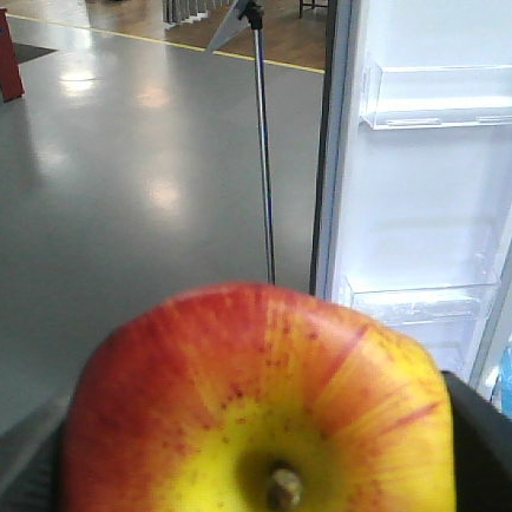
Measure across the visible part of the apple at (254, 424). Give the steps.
True span ≈ 6.1 cm
Endpoints: (66, 424), (452, 424)
Span in the image = 452 − 66 = 386 px
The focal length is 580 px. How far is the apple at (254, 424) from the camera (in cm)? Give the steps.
Depth = focal length × true span ÷ span in the image = 580 × 6.1 ÷ 386 = 9.2 cm
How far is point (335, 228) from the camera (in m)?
0.987
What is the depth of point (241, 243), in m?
2.544
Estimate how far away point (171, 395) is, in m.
0.087
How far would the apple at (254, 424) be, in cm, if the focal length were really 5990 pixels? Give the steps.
Depth = focal length × true span ÷ span in the image = 5990 × 6.1 ÷ 386 = 94.7 cm
